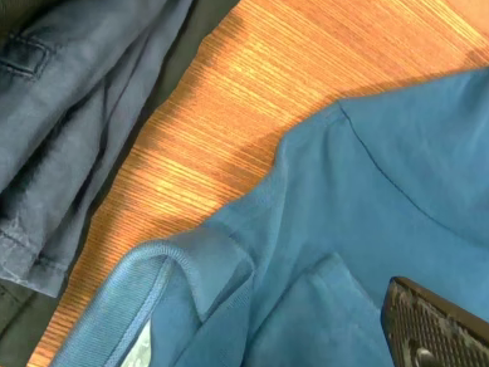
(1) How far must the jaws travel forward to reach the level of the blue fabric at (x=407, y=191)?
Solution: Approx. 7.8 inches.
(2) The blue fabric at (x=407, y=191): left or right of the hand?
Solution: Should be right.
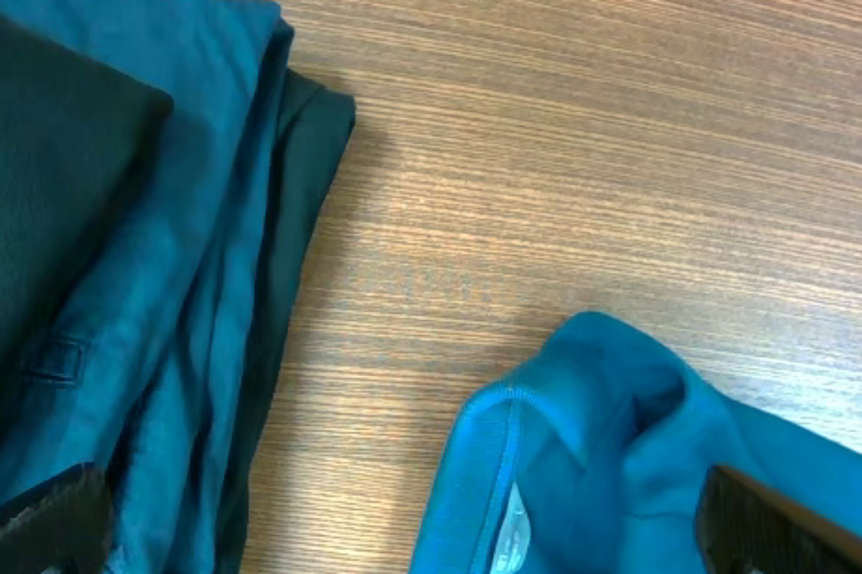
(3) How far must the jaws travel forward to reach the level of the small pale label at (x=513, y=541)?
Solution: Approx. 4.2 inches.
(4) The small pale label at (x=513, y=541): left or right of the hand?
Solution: Should be right.
